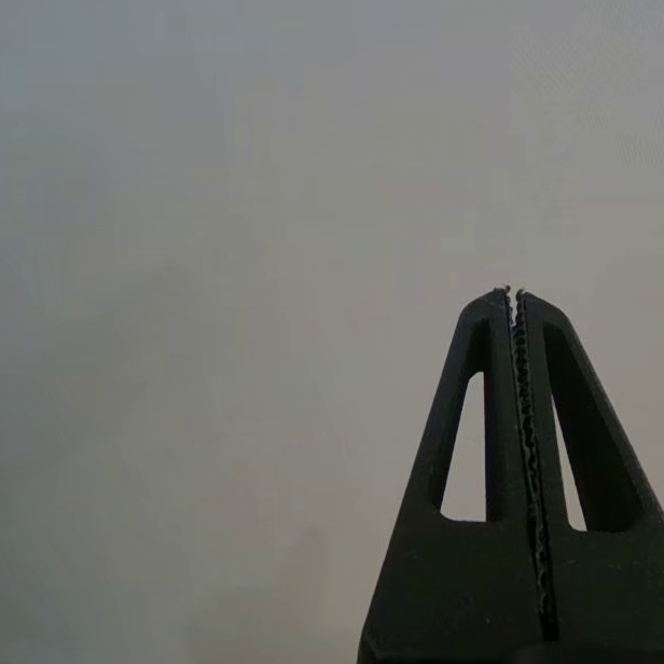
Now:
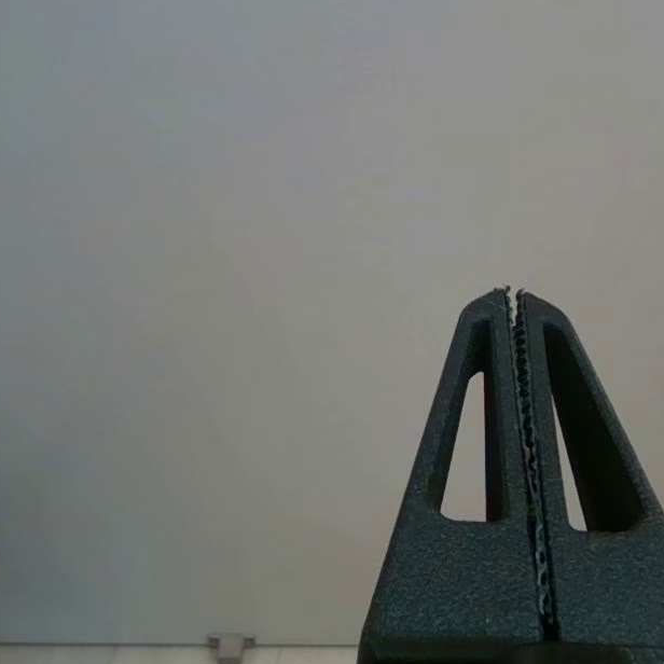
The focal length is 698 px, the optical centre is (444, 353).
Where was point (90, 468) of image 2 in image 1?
[96, 569]
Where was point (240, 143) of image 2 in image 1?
[296, 354]
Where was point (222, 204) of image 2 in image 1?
[266, 401]
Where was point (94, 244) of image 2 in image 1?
[119, 403]
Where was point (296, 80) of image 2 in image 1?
[374, 311]
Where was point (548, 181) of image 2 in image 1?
[656, 460]
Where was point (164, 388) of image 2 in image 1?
[180, 530]
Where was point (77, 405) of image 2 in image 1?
[88, 522]
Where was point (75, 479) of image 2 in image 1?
[81, 574]
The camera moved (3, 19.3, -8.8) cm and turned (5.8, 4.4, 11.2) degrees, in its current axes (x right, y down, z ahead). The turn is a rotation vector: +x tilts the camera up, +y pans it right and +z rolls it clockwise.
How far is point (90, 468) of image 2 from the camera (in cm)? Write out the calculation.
Match in image 1: (96, 569)
Lens distortion: small
Corrected for the turn = (96, 569) rotated by (-5.8, -4.4, -11.2) degrees = (70, 736)
Parallax in y = 736 − 468 = 268 px
Pixels from centre = 736 − 353 = 383 px
Depth = (focal length × move down − pixels from centre × move ahead) ÷ parallax = (698 × 19.3 − 383 × (-8.8)) ÷ 268 = (13471.4 − (-3370.4)) ÷ 268 = 16841.8 ÷ 268 = 62.8 cm
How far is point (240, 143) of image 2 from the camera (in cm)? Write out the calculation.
Match in image 1: (296, 354)
Lens distortion: small
Corrected for the turn = (296, 354) rotated by (-5.8, -4.4, -11.2) degrees = (248, 460)
Parallax in y = 460 − 143 = 317 px
Pixels from centre = 460 − 353 = 107 px
Depth = (focal length × move down − pixels from centre × move ahead) ÷ parallax = (698 × 19.3 − 107 × (-8.8)) ÷ 317 = (13471.4 − (-941.6)) ÷ 317 = 14413 ÷ 317 = 45.5 cm
